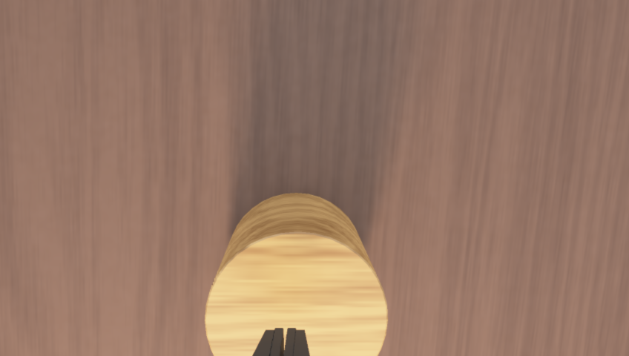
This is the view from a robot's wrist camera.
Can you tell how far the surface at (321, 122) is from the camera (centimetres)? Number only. 21.3
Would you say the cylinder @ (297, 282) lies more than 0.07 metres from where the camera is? Yes
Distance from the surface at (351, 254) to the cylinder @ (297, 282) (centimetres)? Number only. 1.9
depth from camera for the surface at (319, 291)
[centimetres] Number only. 16.2
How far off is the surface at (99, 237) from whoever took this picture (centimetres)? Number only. 21.7
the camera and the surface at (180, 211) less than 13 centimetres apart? No
